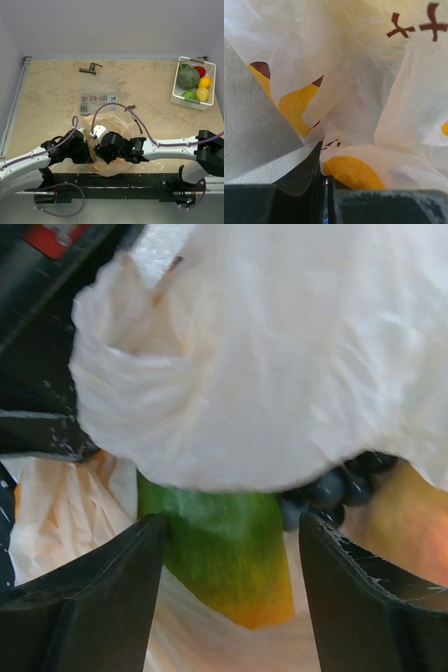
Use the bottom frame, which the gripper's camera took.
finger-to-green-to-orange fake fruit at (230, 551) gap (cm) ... 1.3
